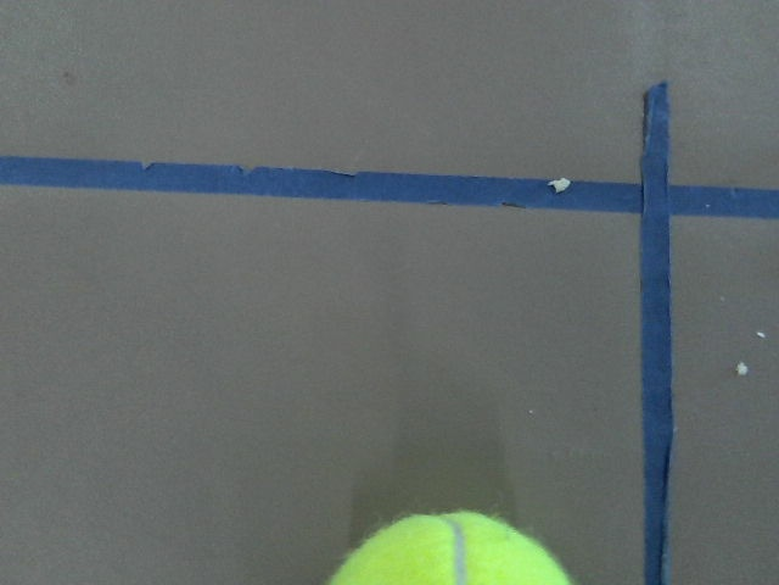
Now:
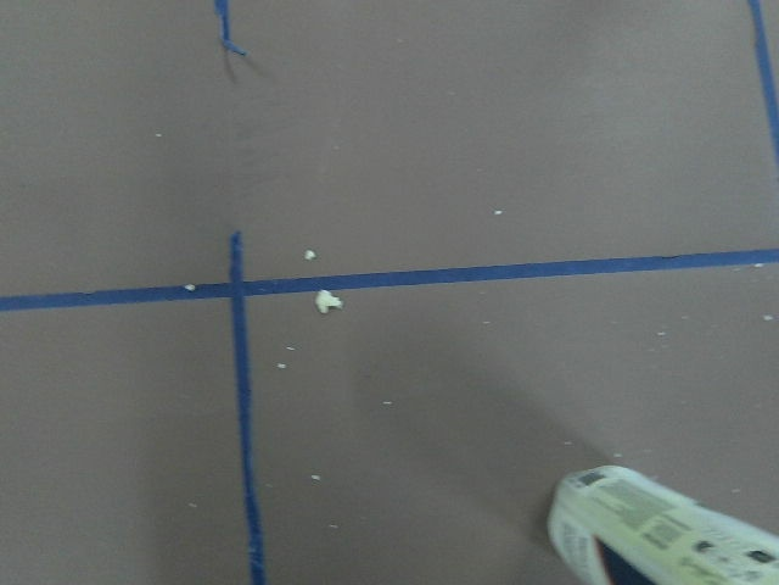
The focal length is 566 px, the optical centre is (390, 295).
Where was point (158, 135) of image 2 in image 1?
out of view
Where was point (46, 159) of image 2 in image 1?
out of view
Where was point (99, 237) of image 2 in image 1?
out of view
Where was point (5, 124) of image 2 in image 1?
out of view
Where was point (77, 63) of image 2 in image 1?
out of view
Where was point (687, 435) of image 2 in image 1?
out of view
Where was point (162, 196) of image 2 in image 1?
out of view
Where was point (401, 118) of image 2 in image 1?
out of view
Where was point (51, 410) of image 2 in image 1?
[41, 329]
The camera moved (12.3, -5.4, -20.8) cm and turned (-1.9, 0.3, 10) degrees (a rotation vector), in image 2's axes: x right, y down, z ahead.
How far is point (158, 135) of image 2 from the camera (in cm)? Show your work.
Same point in image 1: out of view, so can't triangulate
Depth by eye ≈ 40.2 cm
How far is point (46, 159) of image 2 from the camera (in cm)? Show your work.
Same point in image 1: out of view, so can't triangulate
Depth by eye ≈ 40.2 cm
